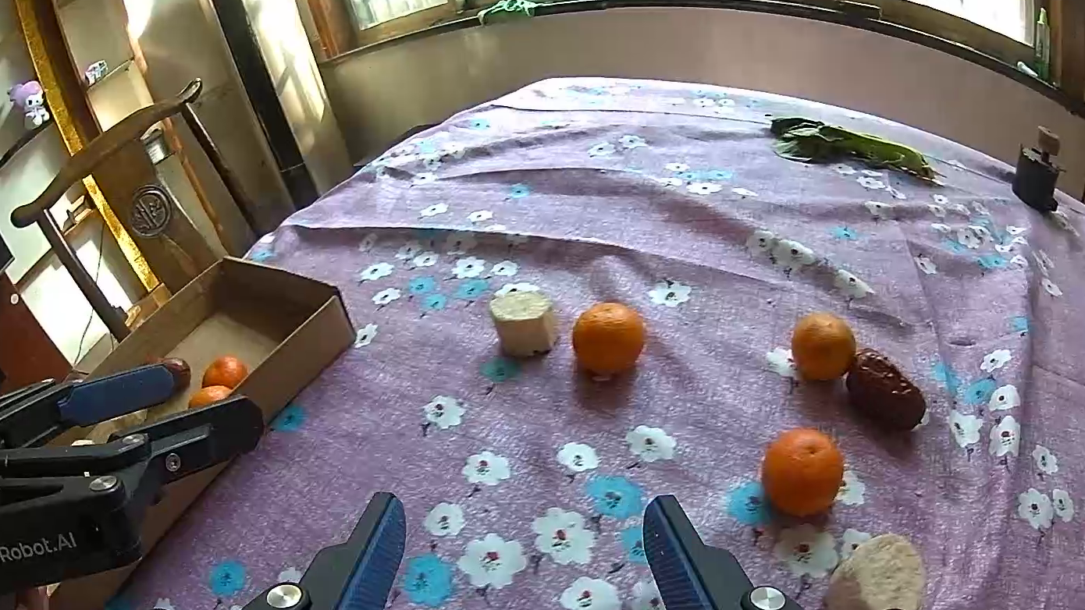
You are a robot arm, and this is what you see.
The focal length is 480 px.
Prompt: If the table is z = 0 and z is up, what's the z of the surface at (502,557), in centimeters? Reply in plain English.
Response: It's 0.0 cm up.

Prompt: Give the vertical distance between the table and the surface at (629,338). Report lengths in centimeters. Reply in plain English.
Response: It's 2.1 cm up.

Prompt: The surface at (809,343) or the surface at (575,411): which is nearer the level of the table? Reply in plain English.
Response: The surface at (575,411) is lower.

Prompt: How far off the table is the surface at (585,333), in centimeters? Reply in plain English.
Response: It's 2.3 cm up.

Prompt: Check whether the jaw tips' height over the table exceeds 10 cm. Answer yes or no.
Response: no

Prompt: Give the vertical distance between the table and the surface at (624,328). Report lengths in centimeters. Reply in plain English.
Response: Its height is 2.4 cm.

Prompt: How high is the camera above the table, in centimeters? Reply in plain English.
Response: It's 17.5 cm up.

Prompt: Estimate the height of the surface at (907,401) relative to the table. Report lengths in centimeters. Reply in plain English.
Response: Its height is 1.9 cm.

